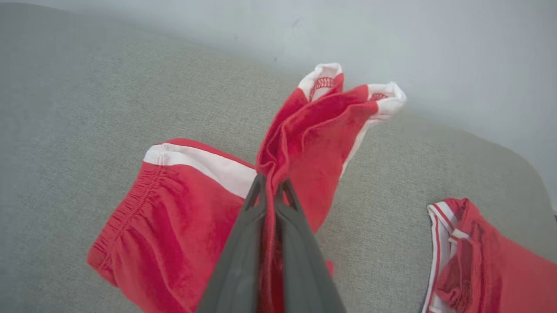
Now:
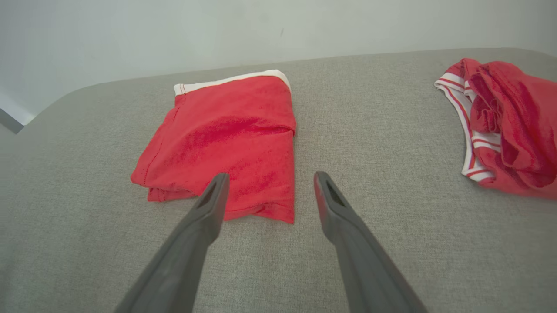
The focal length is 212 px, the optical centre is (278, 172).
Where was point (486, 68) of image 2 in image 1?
[482, 227]
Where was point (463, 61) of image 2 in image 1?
[465, 202]
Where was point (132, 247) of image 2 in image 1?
out of view
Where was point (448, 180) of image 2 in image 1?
out of view
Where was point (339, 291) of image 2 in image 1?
out of view
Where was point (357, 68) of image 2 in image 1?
[361, 142]
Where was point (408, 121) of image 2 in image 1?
[385, 257]
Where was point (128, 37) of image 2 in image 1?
out of view
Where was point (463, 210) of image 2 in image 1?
out of view
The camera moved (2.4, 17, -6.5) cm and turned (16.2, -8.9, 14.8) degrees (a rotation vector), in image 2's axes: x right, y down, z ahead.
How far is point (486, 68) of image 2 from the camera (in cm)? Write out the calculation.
In image 1: (482, 227)
Lens distortion: too large to triangulate
Estimated depth ≈ 22.5 cm
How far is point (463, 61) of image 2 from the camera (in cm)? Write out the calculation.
In image 1: (465, 202)
Lens distortion: too large to triangulate
Estimated depth ≈ 24.9 cm
